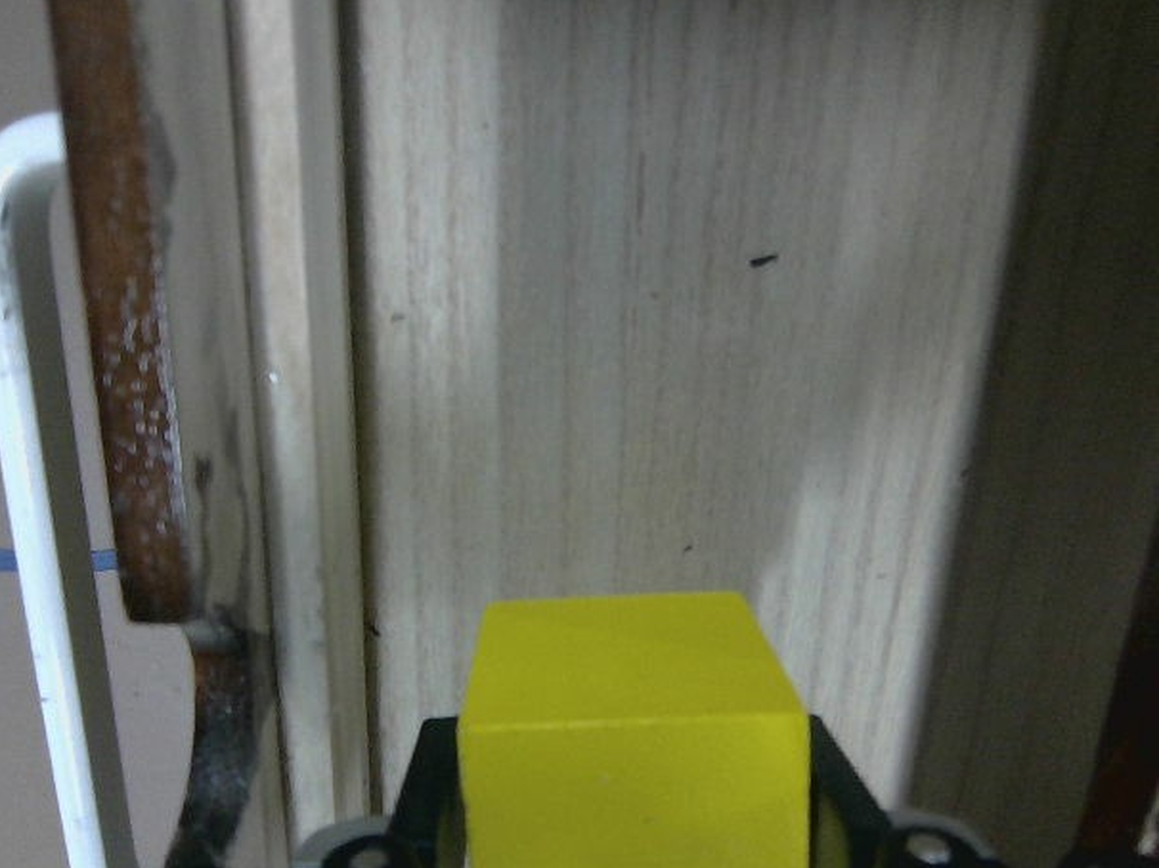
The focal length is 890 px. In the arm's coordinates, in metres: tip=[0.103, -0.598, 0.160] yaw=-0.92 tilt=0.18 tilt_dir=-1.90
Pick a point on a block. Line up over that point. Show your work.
Block: at (634, 750)
Where the gripper would land: (620, 763)
Gap right in the image ≈ -0.003 m
Gap up in the image ≈ 0.022 m
Image right, in the arm's axes = (cos(yaw), sin(yaw)) = (cos(-0.92), sin(-0.92)) = (0.606, -0.796)
Image up, in the arm's axes = (-sin(yaw), cos(yaw)) = (0.796, 0.606)
Move = gap right × image right + gap up × image up = -0.003 × (0.606, -0.796) + 0.022 × (0.796, 0.606) = (0.016, 0.016) m
Goal = tip + move = (0.103, -0.598) + (0.016, 0.016) = (0.119, -0.582) m
Length of the move = √(0.016² + 0.016²) = 0.023 m
Lined up already (within 0.02 m)? 0.023 ≥ 0.02, so no
